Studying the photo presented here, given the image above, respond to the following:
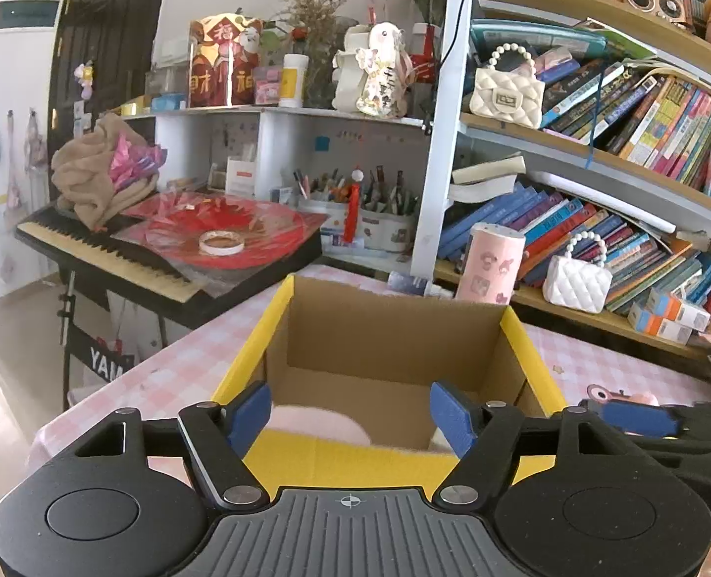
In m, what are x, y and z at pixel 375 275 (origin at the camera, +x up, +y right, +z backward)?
(0.027, 0.040, -0.754)

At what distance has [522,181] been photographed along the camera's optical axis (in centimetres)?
64.0

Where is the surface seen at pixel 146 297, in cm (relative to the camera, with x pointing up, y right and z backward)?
(-1.4, -34.5, -54.2)

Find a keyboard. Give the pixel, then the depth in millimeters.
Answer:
(103, 248), 641 millimeters

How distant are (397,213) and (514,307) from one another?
1.117ft

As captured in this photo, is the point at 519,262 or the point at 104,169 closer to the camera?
the point at 519,262

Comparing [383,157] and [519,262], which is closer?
[519,262]

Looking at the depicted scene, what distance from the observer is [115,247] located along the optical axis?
2.100ft

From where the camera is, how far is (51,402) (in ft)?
3.45

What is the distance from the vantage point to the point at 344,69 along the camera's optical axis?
54.6cm

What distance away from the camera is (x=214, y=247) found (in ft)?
1.92

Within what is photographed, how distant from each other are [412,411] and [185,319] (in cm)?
35.7

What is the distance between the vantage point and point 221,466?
0.07m

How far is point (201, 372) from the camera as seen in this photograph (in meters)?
0.39

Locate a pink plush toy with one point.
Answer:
(321, 424)

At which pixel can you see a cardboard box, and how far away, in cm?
(272, 323), 30.7 cm

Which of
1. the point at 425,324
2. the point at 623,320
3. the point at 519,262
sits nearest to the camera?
the point at 425,324

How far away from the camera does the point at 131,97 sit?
46.99 inches

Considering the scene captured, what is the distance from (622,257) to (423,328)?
1.622 feet

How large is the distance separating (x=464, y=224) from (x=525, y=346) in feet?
1.38
